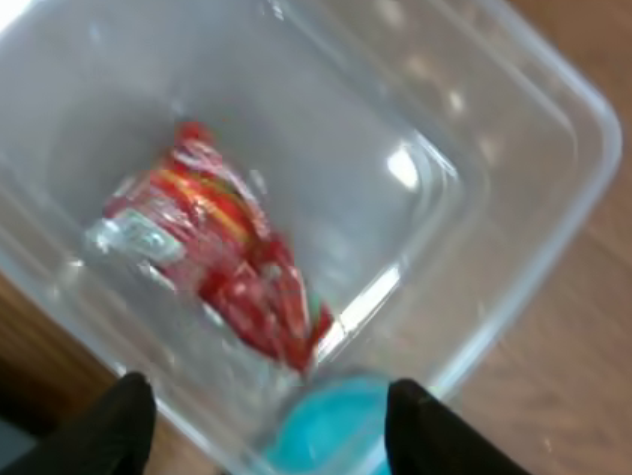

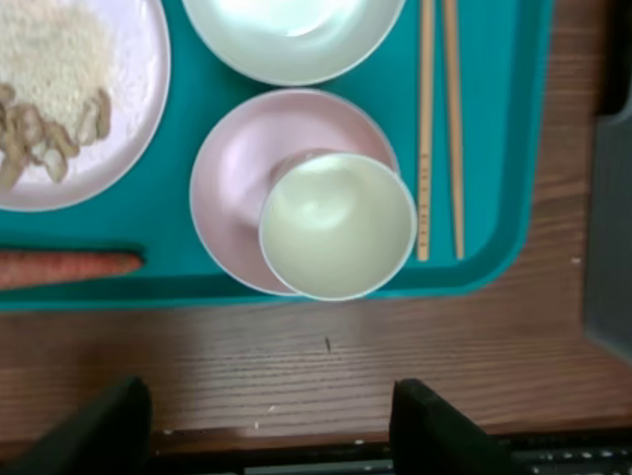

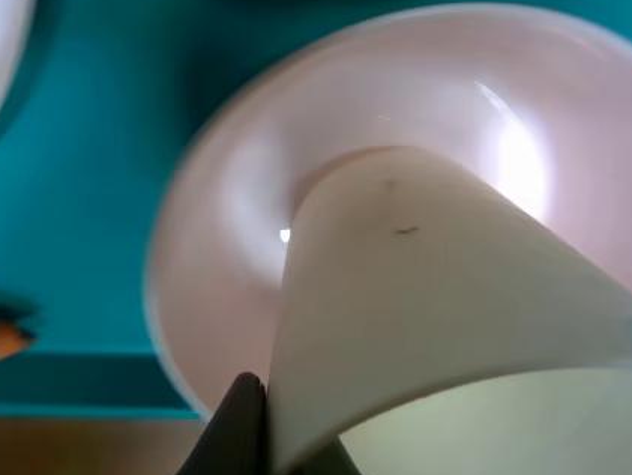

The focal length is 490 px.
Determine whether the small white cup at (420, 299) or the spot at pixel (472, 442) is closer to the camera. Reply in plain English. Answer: The small white cup at (420, 299) is closest.
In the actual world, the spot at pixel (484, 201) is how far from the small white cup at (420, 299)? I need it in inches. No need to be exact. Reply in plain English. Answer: The distance is about 2 inches.
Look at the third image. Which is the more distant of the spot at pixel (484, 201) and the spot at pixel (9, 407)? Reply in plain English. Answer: the spot at pixel (9, 407)
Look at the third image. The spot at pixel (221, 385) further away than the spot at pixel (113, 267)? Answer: No.
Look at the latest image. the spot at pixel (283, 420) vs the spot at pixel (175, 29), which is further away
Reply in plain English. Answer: The spot at pixel (175, 29).
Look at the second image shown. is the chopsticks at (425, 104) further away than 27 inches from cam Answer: No.
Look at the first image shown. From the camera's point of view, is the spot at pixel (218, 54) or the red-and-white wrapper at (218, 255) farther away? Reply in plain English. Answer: The spot at pixel (218, 54), I'd say.
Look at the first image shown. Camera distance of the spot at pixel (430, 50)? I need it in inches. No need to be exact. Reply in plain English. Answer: The camera is 11 inches from the spot at pixel (430, 50).
